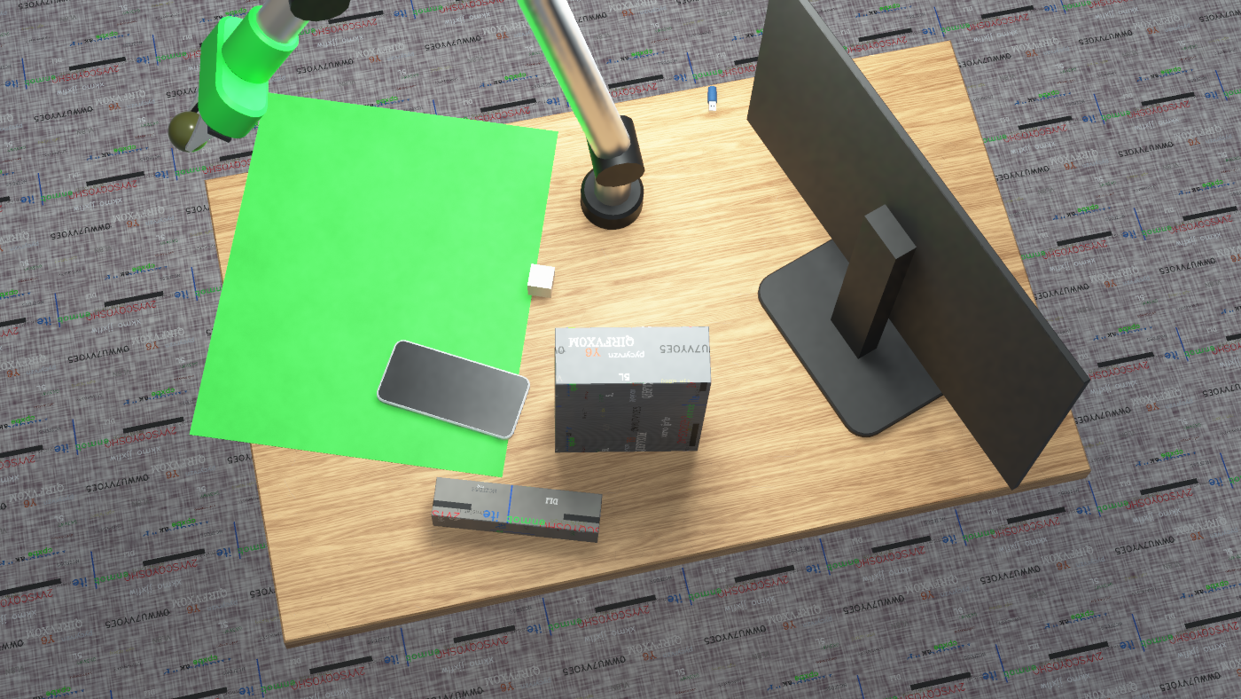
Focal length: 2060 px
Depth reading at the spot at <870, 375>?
228 centimeters

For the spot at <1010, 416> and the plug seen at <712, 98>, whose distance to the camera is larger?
the plug seen at <712, 98>

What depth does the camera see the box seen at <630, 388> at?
207 centimeters

